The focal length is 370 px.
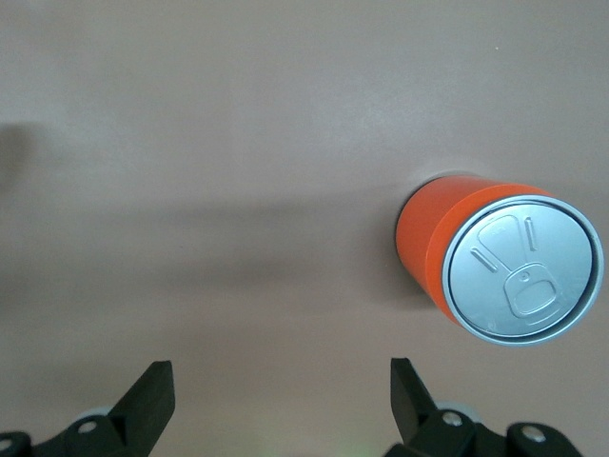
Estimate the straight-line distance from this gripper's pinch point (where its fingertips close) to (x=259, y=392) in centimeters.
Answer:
54.6

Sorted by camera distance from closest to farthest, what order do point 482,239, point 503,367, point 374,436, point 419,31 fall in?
point 482,239 → point 419,31 → point 503,367 → point 374,436

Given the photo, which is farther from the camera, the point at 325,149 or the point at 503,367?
the point at 503,367

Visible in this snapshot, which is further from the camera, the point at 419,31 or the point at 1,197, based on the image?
the point at 1,197

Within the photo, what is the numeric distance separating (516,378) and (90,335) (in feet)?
2.439

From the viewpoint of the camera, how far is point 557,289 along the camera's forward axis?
38.6 centimetres

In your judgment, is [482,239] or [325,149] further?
[325,149]

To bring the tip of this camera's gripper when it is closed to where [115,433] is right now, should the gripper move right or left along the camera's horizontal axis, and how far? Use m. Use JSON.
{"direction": "left", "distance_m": 0.045}

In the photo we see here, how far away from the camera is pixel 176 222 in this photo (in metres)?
0.597

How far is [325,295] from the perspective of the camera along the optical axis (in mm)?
611

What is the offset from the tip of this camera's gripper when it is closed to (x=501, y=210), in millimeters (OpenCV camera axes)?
(209, -79, 207)

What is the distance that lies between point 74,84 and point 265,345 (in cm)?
51.4

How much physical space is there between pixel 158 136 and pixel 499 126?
517mm

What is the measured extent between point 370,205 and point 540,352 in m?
0.383

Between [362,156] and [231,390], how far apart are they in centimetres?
46.5

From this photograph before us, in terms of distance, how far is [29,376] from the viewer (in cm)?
66.8

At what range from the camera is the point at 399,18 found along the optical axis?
1.708ft

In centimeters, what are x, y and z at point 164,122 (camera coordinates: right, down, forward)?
(-22.0, -16.6, 56.5)

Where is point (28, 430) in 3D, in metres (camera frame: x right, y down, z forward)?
(-0.528, 0.380, 0.692)

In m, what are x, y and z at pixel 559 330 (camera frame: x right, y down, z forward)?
(0.273, 0.109, 0.393)

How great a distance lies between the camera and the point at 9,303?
63.8 centimetres

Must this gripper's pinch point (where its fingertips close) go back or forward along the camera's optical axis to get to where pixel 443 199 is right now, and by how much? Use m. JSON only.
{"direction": "forward", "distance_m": 0.286}

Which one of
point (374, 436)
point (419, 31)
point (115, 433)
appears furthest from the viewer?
point (374, 436)

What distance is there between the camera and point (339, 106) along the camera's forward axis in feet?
1.801

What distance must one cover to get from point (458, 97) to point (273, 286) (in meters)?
0.407

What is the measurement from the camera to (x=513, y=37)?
0.519 m

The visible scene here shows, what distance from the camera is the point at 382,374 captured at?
0.635m
